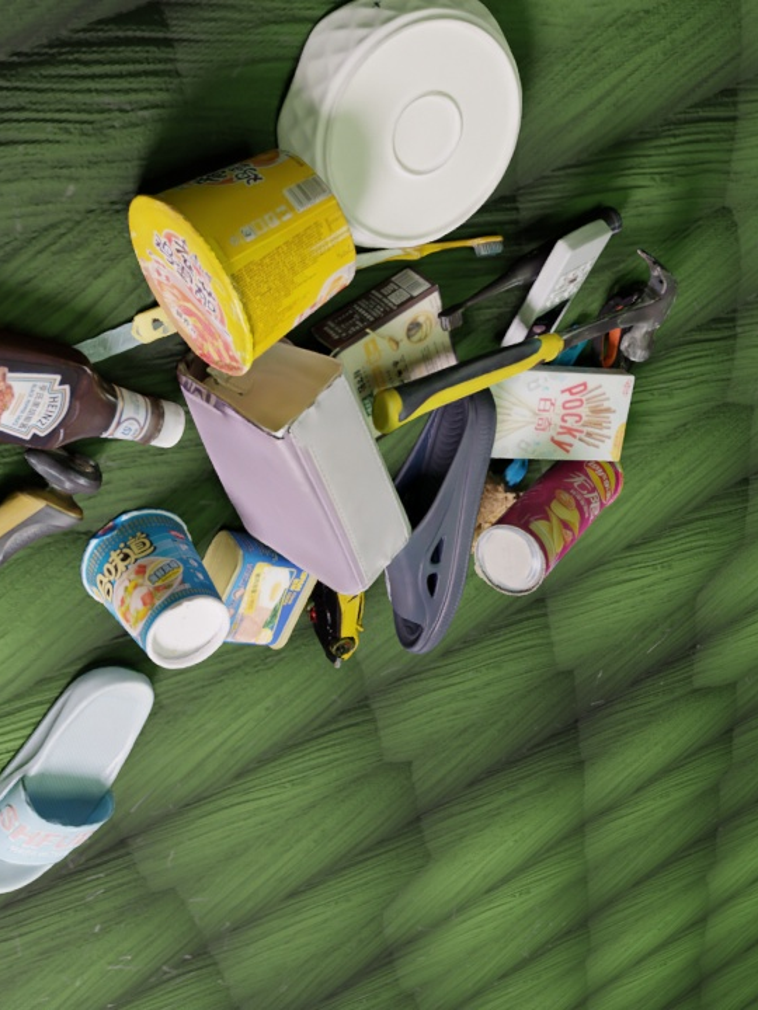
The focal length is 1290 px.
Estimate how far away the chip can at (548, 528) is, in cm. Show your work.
Edge pixels: (612, 462), (498, 591)
Physical size across the view ≈ 16.3 cm
Size in pixels = √((612 - 498)² + (591 - 462)²) = 172 px
Depth = focal length × physical size / size in pixels = 1290 × 16.3 / 172 = 122.2 cm
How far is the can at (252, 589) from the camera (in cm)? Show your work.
Edge pixels: (203, 556), (305, 606)
Physical size across the view ≈ 10.0 cm
Size in pixels = √((305 - 203)² + (606 - 556)²) = 114 px
Depth = focal length × physical size / size in pixels = 1290 × 10.0 / 114 = 113.2 cm
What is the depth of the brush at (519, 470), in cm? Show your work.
Edge pixels: (588, 345), (474, 536)
Physical size across the view ≈ 21.4 cm
Size in pixels = √((588 - 474)² + (536 - 345)²) = 222 px
Depth = focal length × physical size / size in pixels = 1290 × 21.4 / 222 = 124.4 cm
